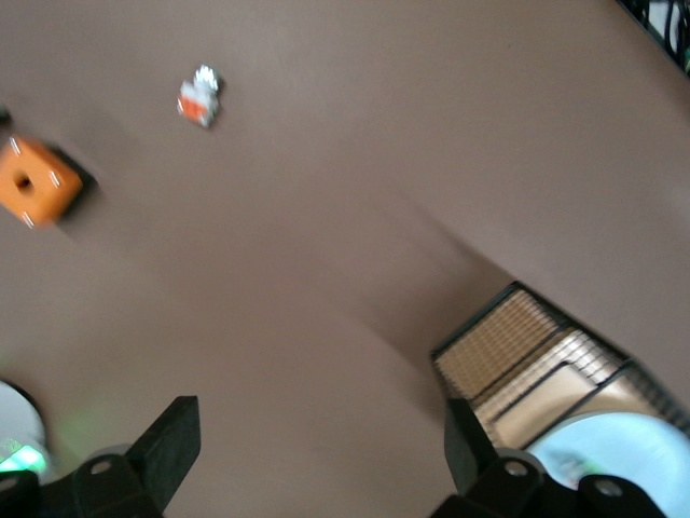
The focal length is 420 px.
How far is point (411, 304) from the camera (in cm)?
57.2
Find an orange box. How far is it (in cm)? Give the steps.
Location: (38, 187)
Edge pixels: (8, 211), (54, 154)
Size in the image = √((54 - 8)² + (211 - 154)²) = 73 px
Physical size ≈ 8.8 cm
Depth = focal length × physical size / size in the image = 420 × 8.8 / 73 = 50.6 cm
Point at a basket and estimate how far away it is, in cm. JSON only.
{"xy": [507, 345], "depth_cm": 46.6}
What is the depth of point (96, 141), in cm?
54.9
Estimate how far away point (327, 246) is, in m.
0.562
